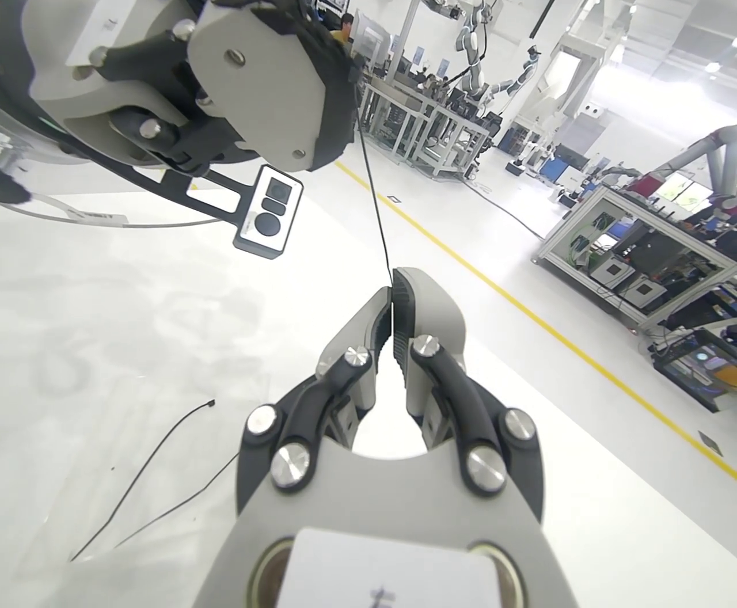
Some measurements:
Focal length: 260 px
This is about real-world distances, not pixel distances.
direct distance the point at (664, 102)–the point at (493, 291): 17 feet.
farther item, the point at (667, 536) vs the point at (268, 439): The point at (667, 536).
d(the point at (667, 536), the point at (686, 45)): 23 feet.
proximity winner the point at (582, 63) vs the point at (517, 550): The point at (517, 550).
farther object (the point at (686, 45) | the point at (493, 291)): The point at (686, 45).
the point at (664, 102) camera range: 14 feet.
